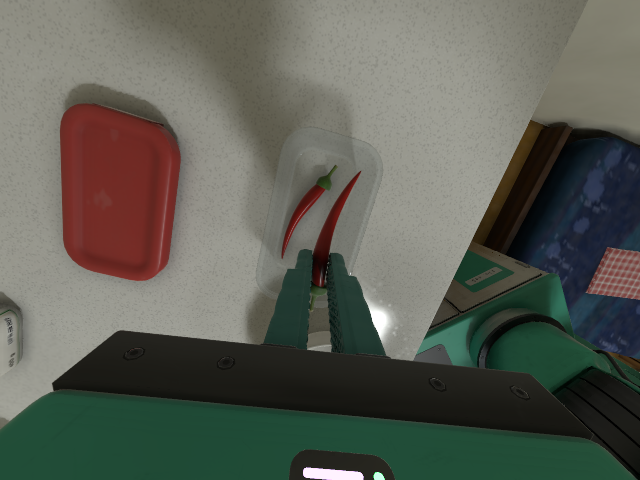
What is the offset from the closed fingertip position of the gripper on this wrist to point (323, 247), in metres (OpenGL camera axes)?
(0.003, 0.015, 0.020)

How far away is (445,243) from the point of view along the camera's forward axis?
301 mm

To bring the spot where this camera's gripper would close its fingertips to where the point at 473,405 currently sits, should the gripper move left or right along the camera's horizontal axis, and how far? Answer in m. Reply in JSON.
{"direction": "right", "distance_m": 0.040}

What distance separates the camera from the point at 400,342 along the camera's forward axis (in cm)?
33.9

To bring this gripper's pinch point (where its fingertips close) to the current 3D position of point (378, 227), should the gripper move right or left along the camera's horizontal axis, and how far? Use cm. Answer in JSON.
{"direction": "right", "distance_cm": 7.0}

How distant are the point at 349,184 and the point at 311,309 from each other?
108 millimetres

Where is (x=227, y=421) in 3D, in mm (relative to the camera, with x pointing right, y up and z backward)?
(-19, -37, -50)

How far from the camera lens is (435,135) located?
10.40 inches

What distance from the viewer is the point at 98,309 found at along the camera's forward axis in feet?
0.96

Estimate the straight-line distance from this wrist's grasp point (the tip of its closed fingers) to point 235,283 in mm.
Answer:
140

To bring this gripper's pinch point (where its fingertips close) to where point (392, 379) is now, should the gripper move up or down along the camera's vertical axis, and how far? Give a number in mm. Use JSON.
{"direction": "down", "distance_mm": 18}

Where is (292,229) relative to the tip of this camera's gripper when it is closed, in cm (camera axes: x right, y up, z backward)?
(-3.0, 3.2, -5.9)

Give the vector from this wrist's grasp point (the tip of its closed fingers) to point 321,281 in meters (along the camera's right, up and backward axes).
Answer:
(0.002, -0.012, 0.012)

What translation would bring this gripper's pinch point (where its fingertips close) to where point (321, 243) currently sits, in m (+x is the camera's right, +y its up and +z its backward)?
(0.002, 0.018, 0.019)

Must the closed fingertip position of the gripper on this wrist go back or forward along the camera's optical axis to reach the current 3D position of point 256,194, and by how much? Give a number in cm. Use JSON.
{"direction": "forward", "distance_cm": 6.2}

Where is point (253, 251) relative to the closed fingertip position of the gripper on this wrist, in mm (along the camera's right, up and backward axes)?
(-78, 7, -80)

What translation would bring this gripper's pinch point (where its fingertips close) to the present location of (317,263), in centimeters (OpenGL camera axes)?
(-0.2, 0.2, 1.6)

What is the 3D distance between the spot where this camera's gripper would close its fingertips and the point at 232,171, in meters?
0.14
